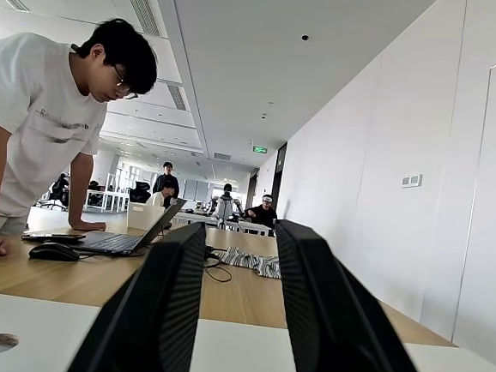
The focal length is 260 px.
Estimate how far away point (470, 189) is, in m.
1.057
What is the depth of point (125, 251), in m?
0.743
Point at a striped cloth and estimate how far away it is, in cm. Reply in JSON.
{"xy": [267, 266], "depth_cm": 76.5}
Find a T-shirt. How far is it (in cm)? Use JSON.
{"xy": [28, 94], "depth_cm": 70.6}
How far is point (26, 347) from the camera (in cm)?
27.5
